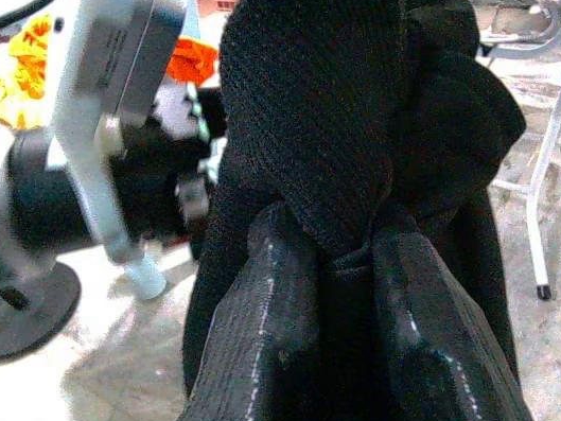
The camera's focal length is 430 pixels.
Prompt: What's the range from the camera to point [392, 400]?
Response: 6.1 cm.

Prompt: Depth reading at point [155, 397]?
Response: 94.0 cm.

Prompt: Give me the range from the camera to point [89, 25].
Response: 10.4 cm.

